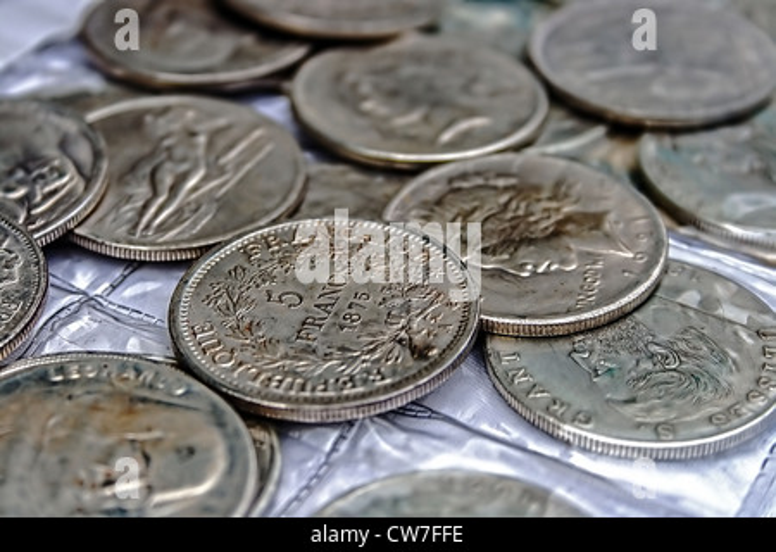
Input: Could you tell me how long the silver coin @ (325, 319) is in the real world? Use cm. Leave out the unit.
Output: 3.7
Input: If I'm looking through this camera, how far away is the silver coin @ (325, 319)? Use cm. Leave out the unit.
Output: 19.3
